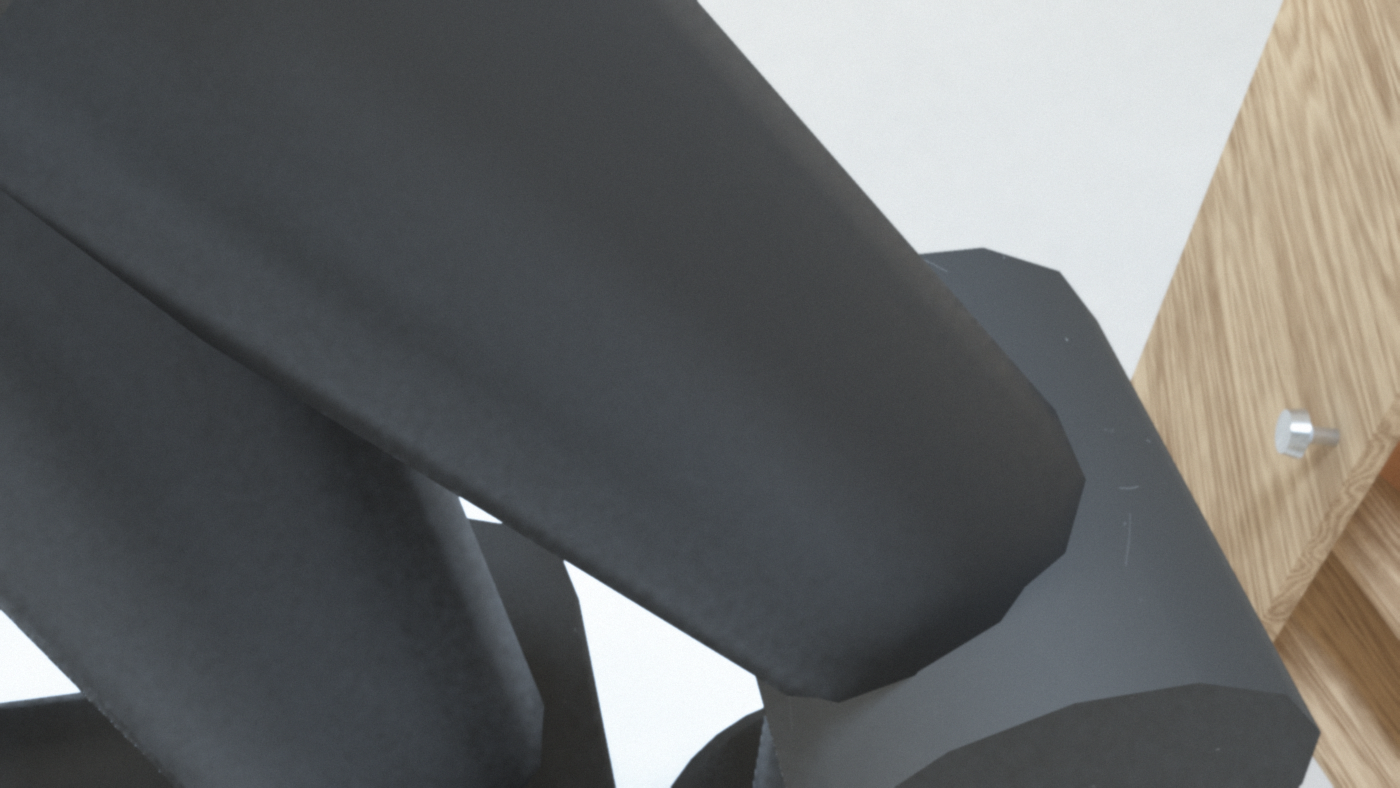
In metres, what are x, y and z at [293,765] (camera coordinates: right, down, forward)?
(-0.049, 0.045, 0.180)

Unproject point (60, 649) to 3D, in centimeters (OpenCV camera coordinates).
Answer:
(-6.7, 2.7, 15.7)

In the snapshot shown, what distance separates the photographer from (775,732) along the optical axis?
0.196 metres

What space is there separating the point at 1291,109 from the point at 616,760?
2.489 feet

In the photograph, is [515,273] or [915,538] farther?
[915,538]

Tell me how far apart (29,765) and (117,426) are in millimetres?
121

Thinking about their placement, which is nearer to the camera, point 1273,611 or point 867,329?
point 867,329

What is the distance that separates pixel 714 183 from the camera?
12.6 cm

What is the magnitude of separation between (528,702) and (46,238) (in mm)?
133

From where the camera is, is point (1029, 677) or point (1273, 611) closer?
point (1029, 677)

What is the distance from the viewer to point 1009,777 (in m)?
0.176

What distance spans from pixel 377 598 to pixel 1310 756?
0.118 meters

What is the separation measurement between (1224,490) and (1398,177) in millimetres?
274

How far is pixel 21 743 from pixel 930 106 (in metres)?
1.519

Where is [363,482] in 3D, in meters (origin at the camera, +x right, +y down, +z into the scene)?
(-0.035, 0.009, 0.156)

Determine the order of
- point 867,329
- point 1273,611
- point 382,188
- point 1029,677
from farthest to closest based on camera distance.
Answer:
point 1273,611 > point 1029,677 > point 867,329 > point 382,188

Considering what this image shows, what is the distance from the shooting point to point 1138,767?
18.2cm

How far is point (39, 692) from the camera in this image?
34.1 cm

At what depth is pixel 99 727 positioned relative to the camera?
0.230 meters

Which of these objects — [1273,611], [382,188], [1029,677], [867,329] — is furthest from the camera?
[1273,611]

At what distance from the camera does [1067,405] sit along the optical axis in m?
0.196

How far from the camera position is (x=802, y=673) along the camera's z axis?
174 millimetres

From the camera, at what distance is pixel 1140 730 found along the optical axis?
0.174m
